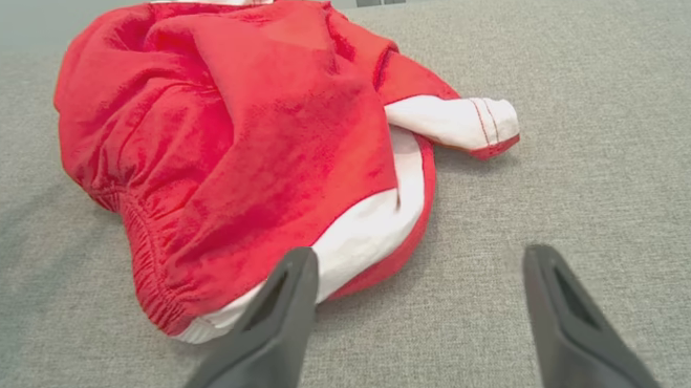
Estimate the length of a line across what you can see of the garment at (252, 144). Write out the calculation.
Actual size ≈ 19.4 cm
Endpoints: (94, 197), (443, 82)
Size in the image = sqrt((443 - 94)^2 + (197 - 82)^2) = 367 px
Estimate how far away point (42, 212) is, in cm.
29.3
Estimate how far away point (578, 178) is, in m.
0.27
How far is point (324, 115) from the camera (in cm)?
23.3
